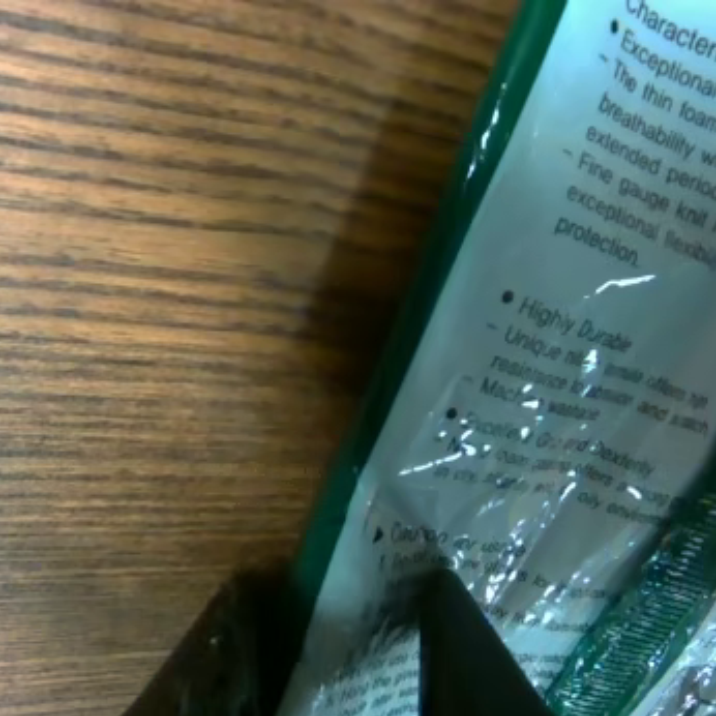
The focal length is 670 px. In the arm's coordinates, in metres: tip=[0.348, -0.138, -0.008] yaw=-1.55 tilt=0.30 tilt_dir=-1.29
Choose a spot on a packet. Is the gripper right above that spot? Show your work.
Packet: at (696, 125)
Spot straight below the gripper: (334, 611)
Offset right in the image ≈ 0.044 m
Offset up in the image ≈ 0.065 m
Image right, in the arm's axes = (cos(yaw), sin(yaw)) = (cos(-1.55), sin(-1.55)) = (0.021, -1.000)
Image up, in the arm's axes = (-sin(yaw), cos(yaw)) = (1.000, 0.021)
Move = offset right * image right + offset up * image up = 0.044 * (0.021, -1.000) + 0.065 * (1.000, 0.021) = (0.066, -0.043) m
Goal = tip + move = (0.348, -0.138) + (0.066, -0.043) = (0.414, -0.181) m
Distance to move = sqrt(0.066^2 + (-0.043)^2) = 0.079 m
Lined up (within 0.02 m)? 0.079 >= 0.02, so no
